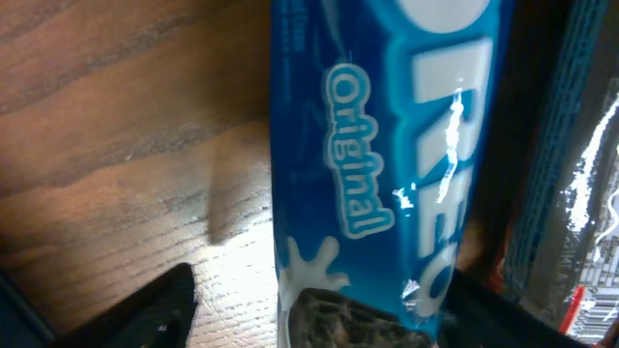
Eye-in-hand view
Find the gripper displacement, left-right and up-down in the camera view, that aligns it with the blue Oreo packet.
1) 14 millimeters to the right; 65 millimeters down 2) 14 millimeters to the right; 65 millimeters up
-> 2
